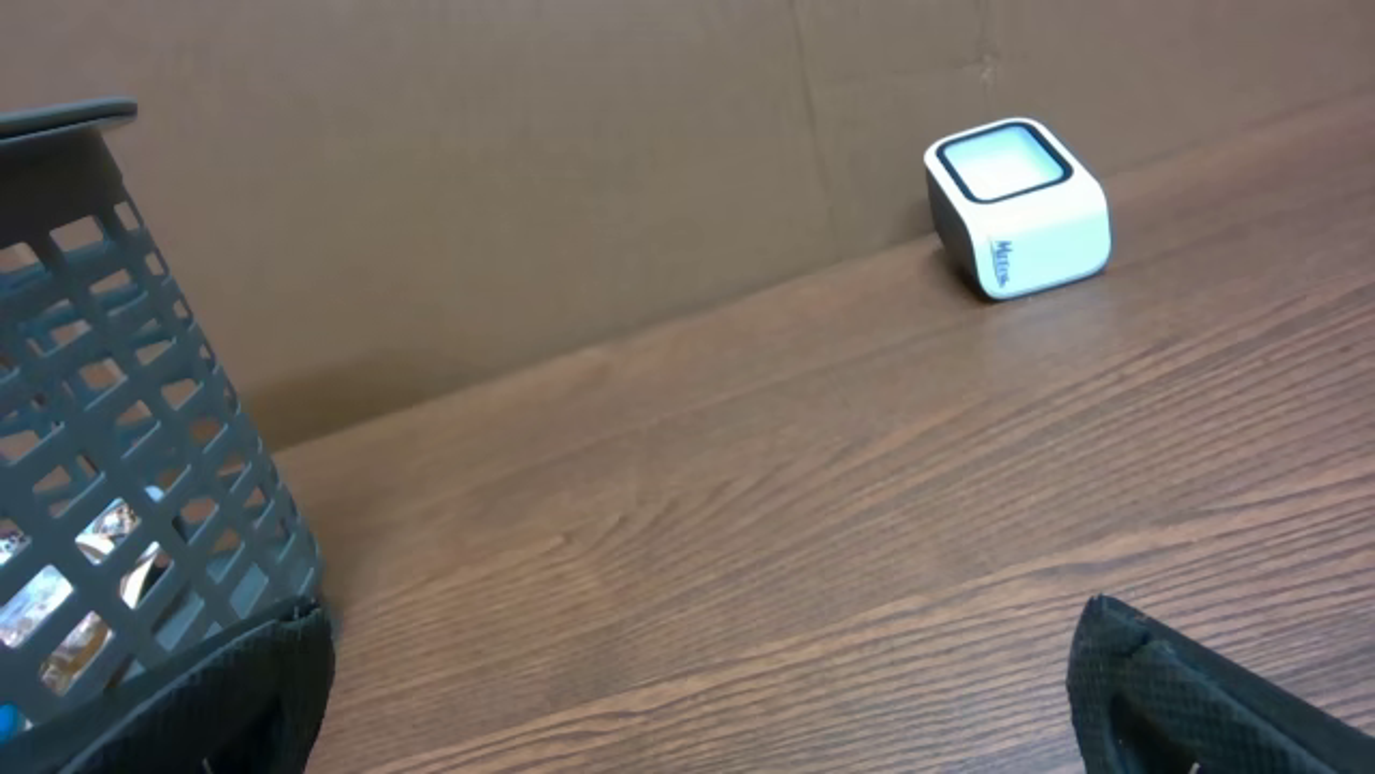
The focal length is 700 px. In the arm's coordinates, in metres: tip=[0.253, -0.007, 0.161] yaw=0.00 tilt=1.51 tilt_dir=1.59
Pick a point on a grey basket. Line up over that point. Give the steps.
Grey basket: at (125, 428)
Going straight down, the gripper lands: below the picture
Gap right in the picture ≈ -0.242 m
Gap up in the picture ≈ 0.171 m
Picture right, in the arm's axes = (cos(yaw), sin(yaw)) = (cos(0.00), sin(0.00)) = (1.000, 0.000)
Picture up, in the arm's axes = (-sin(yaw), cos(yaw)) = (0.000, 1.000)
Move = gap right × picture right + gap up × picture up = -0.242 × (1.000, 0.000) + 0.171 × (0.000, 1.000) = (-0.242, 0.171) m
Target = tip + move = (0.253, -0.007) + (-0.242, 0.171) = (0.011, 0.164) m
Distance to move = √((-0.242)² + 0.171²) = 0.296 m
Lined up before the move (within 0.02 m)? 0.296 ≥ 0.02, so no
